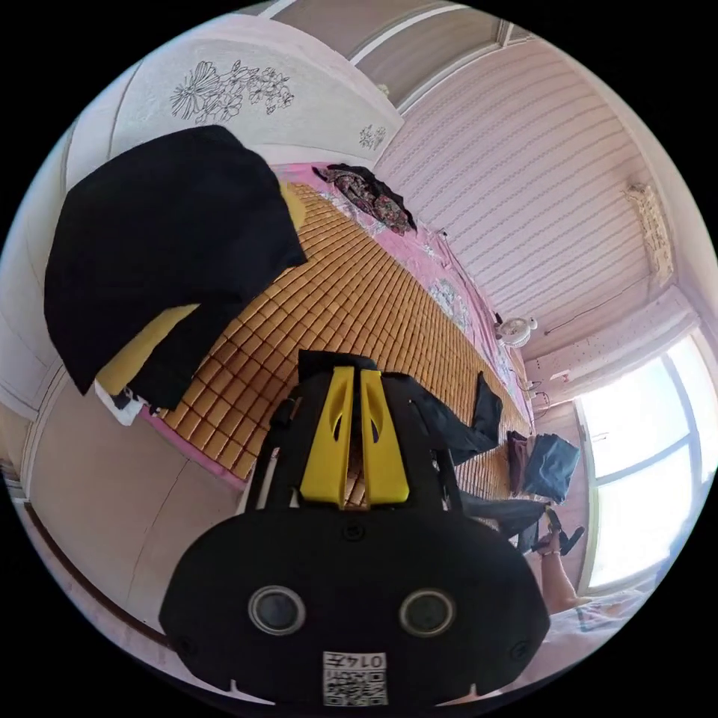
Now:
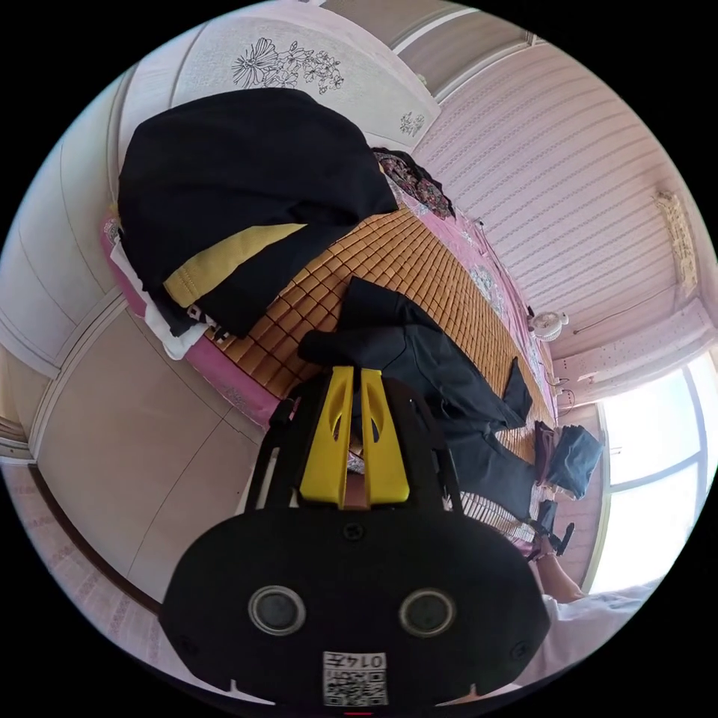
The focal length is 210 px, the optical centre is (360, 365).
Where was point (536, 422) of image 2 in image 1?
[508, 432]
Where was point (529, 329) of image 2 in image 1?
[497, 337]
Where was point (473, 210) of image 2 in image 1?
[437, 221]
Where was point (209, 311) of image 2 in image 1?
[138, 392]
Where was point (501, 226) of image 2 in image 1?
[466, 235]
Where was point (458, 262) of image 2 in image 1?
[416, 280]
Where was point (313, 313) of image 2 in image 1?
[245, 368]
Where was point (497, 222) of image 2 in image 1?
[462, 231]
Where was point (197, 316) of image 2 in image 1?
[130, 395]
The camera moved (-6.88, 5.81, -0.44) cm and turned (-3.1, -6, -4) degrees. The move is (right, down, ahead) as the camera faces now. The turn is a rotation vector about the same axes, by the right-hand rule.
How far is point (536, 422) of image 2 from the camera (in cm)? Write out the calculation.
Match in image 1: (508, 432)
Lens distortion: too large to triangulate
Estimated depth: about 75.3 cm
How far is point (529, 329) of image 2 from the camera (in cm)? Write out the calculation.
Match in image 1: (497, 337)
Lens distortion: too large to triangulate
Estimated depth: about 111.4 cm
